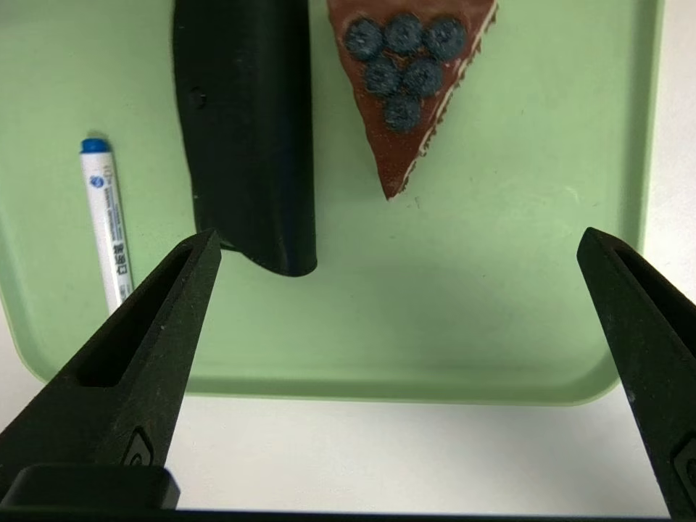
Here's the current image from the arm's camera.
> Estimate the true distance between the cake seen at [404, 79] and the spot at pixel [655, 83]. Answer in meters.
0.121 m
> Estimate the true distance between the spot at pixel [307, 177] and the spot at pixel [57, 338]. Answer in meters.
0.221 m
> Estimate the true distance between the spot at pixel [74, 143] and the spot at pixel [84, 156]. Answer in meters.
0.026 m
